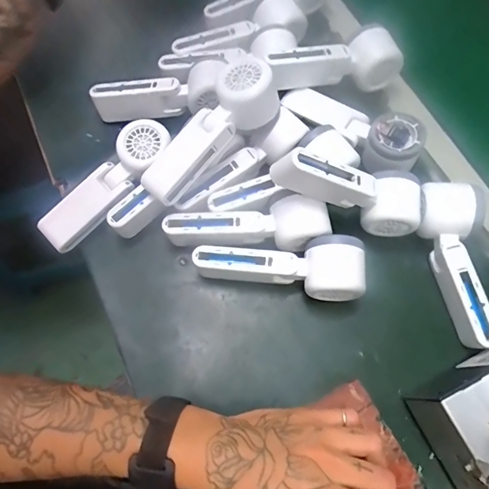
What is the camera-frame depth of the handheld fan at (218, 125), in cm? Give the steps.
Edges: (148, 191), (271, 69)
Physical size parallel to the image plane ≈ 17.4 cm
Size in pixels = √((271 − 148)² + (191 − 69)²) = 173 px
Focal length ≈ 400 px
Depth = focal length × physical size ÷ size in pixels = 400 × 17.4 ÷ 173 = 40.2 cm
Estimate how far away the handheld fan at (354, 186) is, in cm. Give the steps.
Edges: (270, 174), (421, 211)
Physical size parallel to the image plane ≈ 15.3 cm
Size in pixels = √((421 − 270)² + (211 − 174)²) = 155 px
Depth = focal length × physical size ÷ size in pixels = 400 × 15.3 ÷ 155 = 39.5 cm
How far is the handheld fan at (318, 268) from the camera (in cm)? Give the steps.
Edges: (193, 263), (365, 263)
Physical size parallel to the image plane ≈ 17.0 cm
Size in pixels = 365 − 193 = 172 px
Depth = focal length × physical size ÷ size in pixels = 400 × 17.0 ÷ 172 = 39.5 cm
